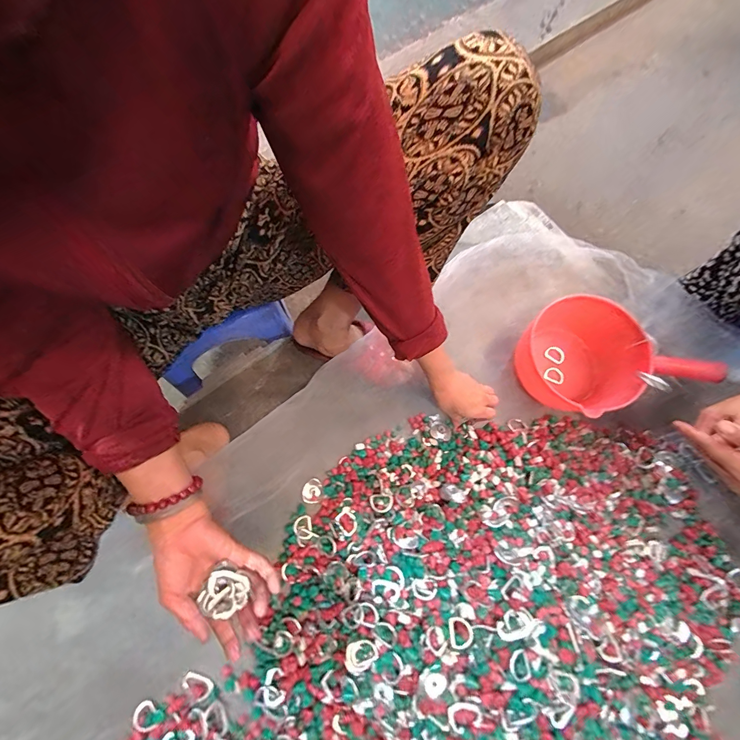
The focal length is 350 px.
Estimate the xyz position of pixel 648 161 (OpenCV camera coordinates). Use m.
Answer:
(0.882, -0.659, 1.122)

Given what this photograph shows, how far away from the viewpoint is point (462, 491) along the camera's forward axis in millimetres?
536

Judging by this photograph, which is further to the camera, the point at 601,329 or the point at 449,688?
the point at 601,329

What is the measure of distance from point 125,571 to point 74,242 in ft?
1.546

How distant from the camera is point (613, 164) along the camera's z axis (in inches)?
43.74

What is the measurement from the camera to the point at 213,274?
1.333ft

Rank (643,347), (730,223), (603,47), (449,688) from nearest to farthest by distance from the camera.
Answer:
1. (449,688)
2. (643,347)
3. (730,223)
4. (603,47)

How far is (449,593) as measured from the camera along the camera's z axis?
47.0 cm

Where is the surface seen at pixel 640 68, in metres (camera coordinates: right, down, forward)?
(0.904, -1.008, 1.184)

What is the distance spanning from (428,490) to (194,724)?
1.407 ft

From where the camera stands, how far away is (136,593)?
480 mm

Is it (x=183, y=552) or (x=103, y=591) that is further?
(x=103, y=591)

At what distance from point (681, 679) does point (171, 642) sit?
0.690 meters

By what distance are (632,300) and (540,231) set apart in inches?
8.60

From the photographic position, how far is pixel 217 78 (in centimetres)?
17.3

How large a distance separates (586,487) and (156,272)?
61.9 cm

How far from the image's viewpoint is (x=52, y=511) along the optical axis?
287 mm

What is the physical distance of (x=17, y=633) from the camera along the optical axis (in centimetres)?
45.1

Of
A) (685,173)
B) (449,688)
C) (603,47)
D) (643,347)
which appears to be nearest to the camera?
(449,688)

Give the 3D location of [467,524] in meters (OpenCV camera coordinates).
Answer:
(0.140, 0.221, 0.508)

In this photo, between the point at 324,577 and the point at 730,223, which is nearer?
the point at 324,577

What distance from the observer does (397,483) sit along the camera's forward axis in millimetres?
557

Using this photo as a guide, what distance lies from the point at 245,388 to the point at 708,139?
1594 mm
